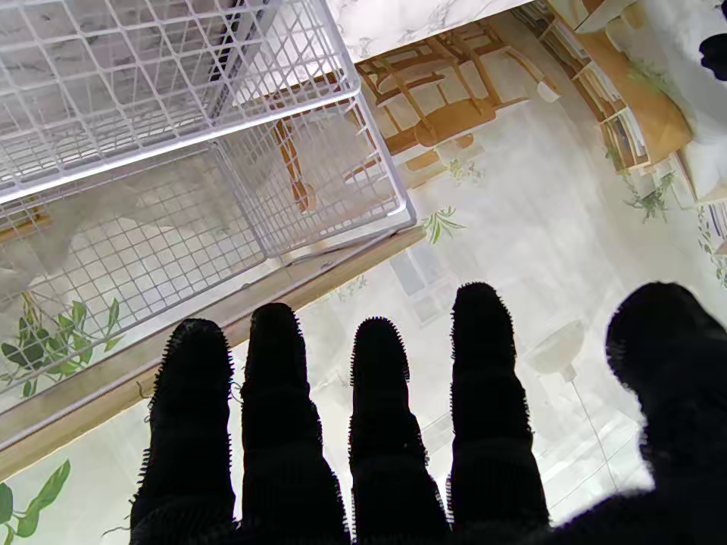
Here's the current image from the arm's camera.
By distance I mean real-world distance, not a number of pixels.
A straight line from point (421, 403) to point (501, 104) would be 58.1 cm long.
Point (394, 270) appears at a camera distance of 69.1 cm.
The scene depth at point (482, 32) is 85.0 cm.
The estimated depth of point (4, 348) from the camera is 57.2 cm.
Measured from the camera, the farther of point (501, 104) and point (722, 272) is point (722, 272).
